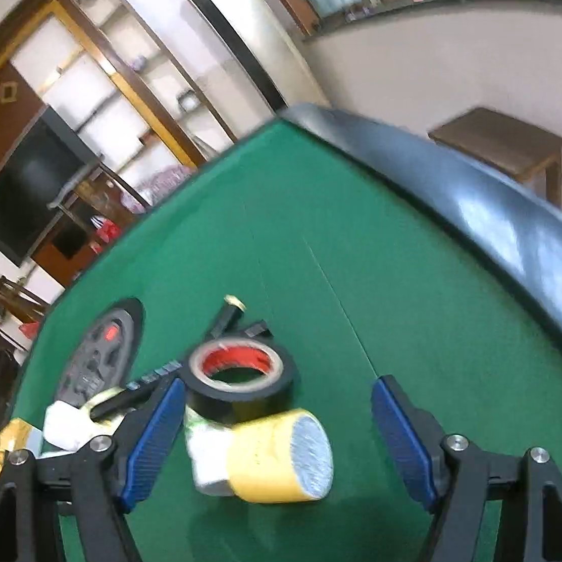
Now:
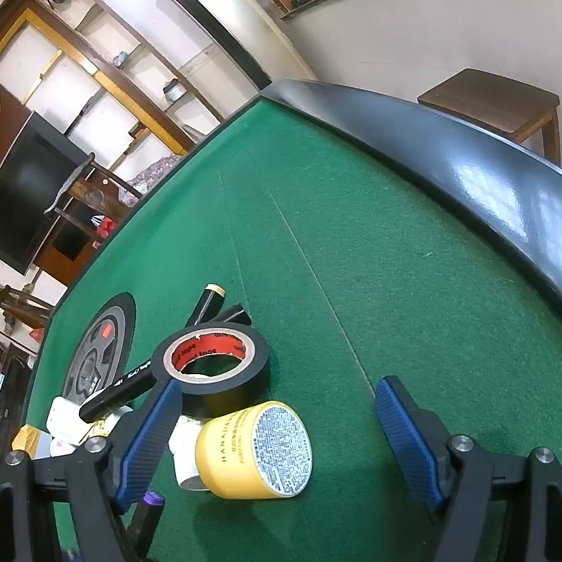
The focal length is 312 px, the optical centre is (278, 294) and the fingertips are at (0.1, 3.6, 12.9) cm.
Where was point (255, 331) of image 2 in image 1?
[280, 347]
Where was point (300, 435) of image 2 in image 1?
[323, 443]
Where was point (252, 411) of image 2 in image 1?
[286, 419]
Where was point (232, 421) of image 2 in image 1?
[267, 428]
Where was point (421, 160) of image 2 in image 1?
[432, 194]
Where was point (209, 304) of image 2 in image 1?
[231, 317]
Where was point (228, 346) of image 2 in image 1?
[252, 358]
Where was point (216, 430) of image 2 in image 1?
[250, 435]
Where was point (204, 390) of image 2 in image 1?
[233, 397]
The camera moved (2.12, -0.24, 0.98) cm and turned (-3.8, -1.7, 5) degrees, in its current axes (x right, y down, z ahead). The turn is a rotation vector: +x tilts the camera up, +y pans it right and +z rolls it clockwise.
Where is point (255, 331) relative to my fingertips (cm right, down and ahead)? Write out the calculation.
In image 1: (280, 347)
Lens distortion: small
Corrected for the turn = (280, 347) rotated by (3.8, 1.7, -5) degrees = (293, 325)
Parallax in x = 293 − 255 = 38 px
Pixels from centre = 293 − 278 = 15 px
Depth = (focal length × move right − pixels from centre × move ahead) / parallax = (312 × 2.12 − 15 × 0.98) / 38 = (661.44 − 14.7) / 38 = 646.74 / 38 = 17.0 cm
Right of the camera = (x − centre x) × depth / focal length = (255 − 278) × 17.0 / 312 = -1.3 cm
Down from the camera = (y − centre y) × depth / focal length = (331 − 294) × 17.0 / 312 = 2.0 cm
Offset = (right, down, depth) − fingertips = (-1.3, 2.0, 17.0) − (0.1, 3.6, 12.9) = (-1.4, -1.6, 4.1) cm
Between the fingers? no
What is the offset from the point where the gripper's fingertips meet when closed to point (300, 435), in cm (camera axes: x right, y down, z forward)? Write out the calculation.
In image 1: (323, 443)
Lens distortion: too large to triangulate
Depth ≈ 12.2 cm
Right of the camera ≈ 0.9 cm
Down from the camera ≈ 5.9 cm
Offset = (right, down, depth) − fingertips = (0.9, 5.9, 12.2) − (0.1, 3.6, 12.9) = (0.8, 2.3, -0.7) cm
Between the fingers? no
